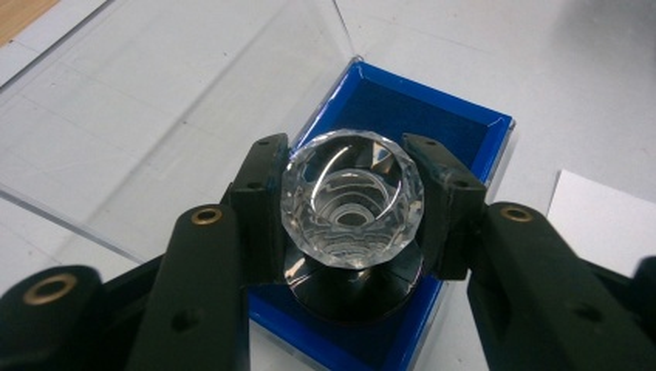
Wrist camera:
the spot at (588, 56) camera range: 18.9 cm.
range to the spot at (85, 81): 20.5 cm.
farther object (the spot at (211, 88) | the spot at (616, 170)): The spot at (211, 88).
the spot at (48, 169) observed depth: 17.8 cm.
distance from camera to the spot at (274, 215): 8.4 cm.
camera-to-spot at (45, 138) distance: 18.7 cm.
Euclidean distance the spot at (616, 170) to the spot at (85, 81): 29.6 cm.
